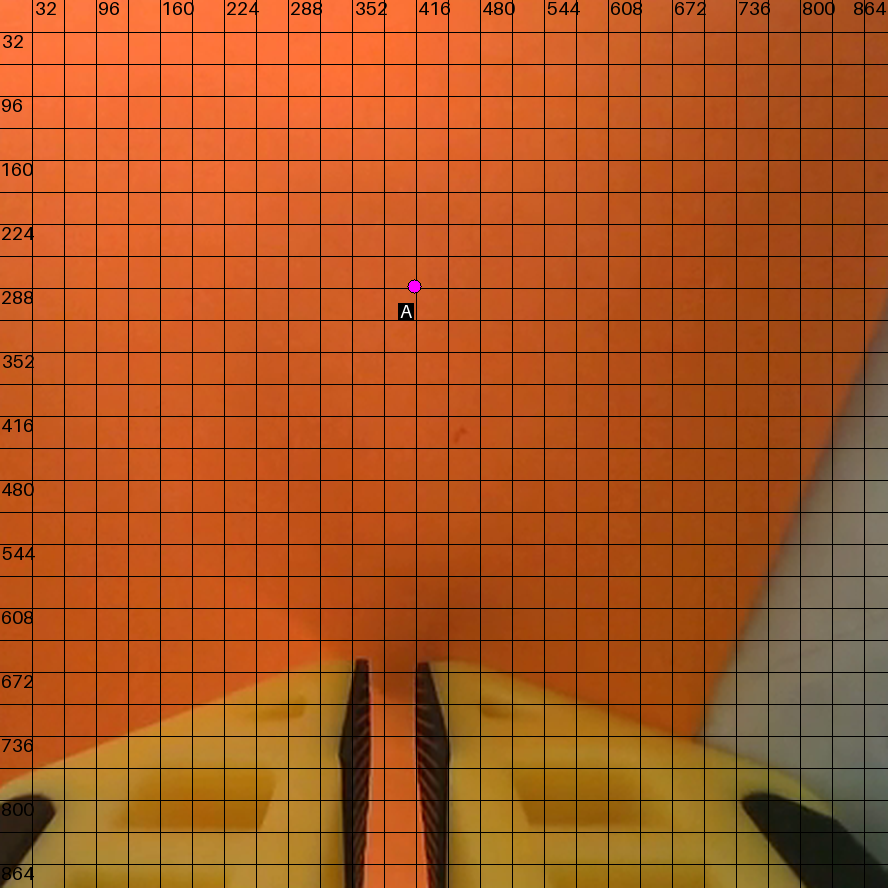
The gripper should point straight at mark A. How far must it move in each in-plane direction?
It needs 0.1 centimetres right and 4.7 centimetres up.
